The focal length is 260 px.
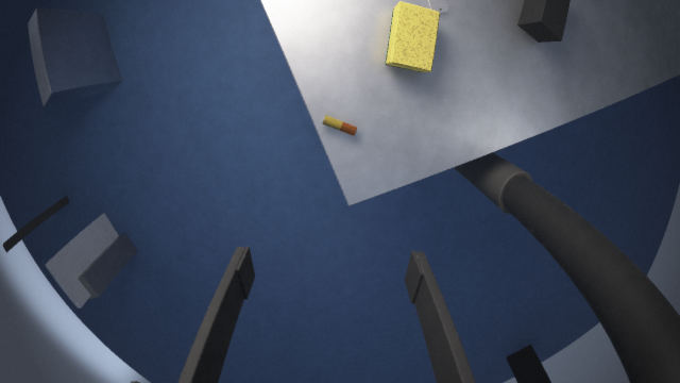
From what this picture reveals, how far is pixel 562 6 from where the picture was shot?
0.225m

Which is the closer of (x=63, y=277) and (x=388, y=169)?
(x=388, y=169)

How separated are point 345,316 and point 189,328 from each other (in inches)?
54.53

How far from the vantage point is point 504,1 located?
0.931 ft

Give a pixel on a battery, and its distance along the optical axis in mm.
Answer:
(339,126), 362 mm

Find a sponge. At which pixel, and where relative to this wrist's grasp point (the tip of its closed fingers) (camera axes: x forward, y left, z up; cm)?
(412, 37), offset (18.6, -10.0, 23.2)

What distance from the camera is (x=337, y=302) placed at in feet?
5.149

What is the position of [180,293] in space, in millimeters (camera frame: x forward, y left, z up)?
(1556, 1189, -754)

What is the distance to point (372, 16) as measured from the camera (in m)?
0.308

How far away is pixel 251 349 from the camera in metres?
1.840

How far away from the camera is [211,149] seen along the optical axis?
1.135m

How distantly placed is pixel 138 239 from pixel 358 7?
1850 millimetres

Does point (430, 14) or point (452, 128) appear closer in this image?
point (430, 14)

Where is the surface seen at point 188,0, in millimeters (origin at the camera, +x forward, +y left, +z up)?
(822, 708, 892)

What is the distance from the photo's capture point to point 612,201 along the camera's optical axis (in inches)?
52.78

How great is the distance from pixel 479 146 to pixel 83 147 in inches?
80.78

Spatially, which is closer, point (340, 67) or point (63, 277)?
point (340, 67)

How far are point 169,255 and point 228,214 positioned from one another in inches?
24.71

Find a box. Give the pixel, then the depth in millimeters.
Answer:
[544, 19], 241 millimeters

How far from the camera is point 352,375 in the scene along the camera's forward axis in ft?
6.711
